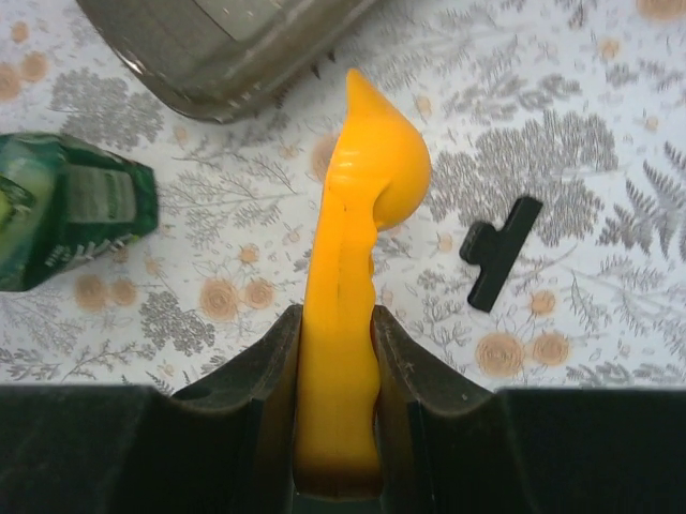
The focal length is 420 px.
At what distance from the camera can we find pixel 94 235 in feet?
1.021

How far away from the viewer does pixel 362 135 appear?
0.173 meters

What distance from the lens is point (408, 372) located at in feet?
0.290

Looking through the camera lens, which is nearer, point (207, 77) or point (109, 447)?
point (109, 447)

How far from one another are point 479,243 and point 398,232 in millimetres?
68

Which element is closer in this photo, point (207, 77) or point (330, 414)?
point (330, 414)

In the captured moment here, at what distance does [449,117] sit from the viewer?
350 millimetres

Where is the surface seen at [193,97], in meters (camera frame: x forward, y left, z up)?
(0.311, 0.112, 0.122)

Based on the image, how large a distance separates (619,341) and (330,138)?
0.960 feet

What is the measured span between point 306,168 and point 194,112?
103 mm

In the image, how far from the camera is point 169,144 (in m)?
0.403

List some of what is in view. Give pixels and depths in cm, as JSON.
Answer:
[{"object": "yellow-orange scoop", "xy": [353, 267], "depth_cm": 14.1}]

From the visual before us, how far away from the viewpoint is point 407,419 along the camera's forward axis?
2.51 inches

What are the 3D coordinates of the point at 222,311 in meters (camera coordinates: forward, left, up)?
(0.405, 0.116, -0.048)

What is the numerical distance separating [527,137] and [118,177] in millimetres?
330

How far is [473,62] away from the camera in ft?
1.126

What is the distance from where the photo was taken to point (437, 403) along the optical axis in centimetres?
6.9

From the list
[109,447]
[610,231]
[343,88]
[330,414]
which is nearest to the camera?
[109,447]
